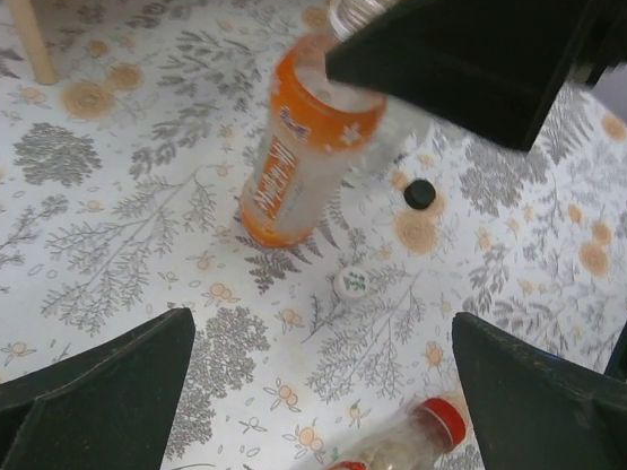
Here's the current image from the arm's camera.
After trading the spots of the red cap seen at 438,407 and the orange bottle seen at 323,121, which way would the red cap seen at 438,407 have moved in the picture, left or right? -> left
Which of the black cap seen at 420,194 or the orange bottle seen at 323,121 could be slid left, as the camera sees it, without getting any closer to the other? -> the orange bottle
